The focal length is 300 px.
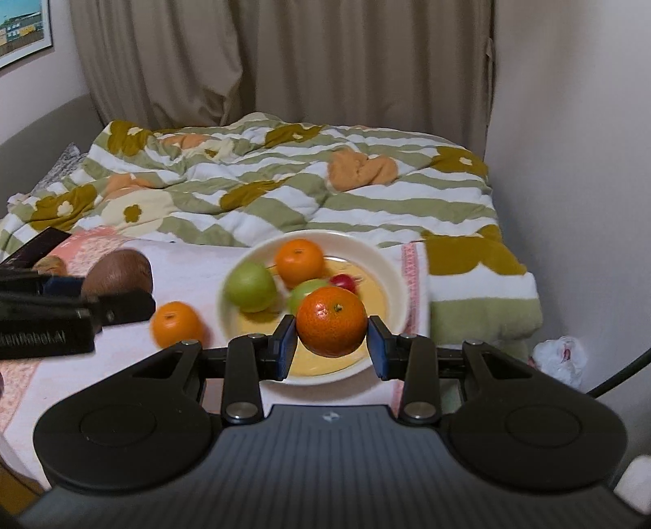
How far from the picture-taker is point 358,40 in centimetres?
107.2

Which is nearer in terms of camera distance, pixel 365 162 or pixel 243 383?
pixel 243 383

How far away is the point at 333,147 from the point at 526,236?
2.345 feet

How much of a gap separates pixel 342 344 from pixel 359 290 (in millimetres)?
213

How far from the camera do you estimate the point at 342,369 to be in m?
0.261

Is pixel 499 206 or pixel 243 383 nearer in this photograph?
pixel 243 383

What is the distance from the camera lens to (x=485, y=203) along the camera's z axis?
756 millimetres

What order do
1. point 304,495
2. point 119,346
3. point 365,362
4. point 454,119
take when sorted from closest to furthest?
point 304,495 → point 365,362 → point 119,346 → point 454,119

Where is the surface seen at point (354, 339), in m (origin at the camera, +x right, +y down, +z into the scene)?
(0.011, 0.039, 0.129)

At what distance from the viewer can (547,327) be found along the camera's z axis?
64.0 cm

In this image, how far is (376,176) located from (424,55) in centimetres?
72.1

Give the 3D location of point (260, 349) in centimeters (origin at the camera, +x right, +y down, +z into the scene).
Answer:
(-2.4, 3.4, 10.0)

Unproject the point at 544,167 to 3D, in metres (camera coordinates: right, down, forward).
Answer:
(0.613, -0.239, 0.690)

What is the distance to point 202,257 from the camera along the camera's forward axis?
400mm

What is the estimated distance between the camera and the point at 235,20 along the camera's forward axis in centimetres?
100.4

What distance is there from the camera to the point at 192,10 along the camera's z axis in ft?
3.047

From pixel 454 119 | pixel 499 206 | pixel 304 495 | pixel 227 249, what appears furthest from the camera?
pixel 454 119

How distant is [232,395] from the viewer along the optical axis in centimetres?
6.4

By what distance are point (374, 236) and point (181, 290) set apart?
40.2cm

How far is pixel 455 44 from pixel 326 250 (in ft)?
3.949

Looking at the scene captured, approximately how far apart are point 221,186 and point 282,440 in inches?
36.09

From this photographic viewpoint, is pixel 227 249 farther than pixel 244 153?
No

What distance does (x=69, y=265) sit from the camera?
0.395m
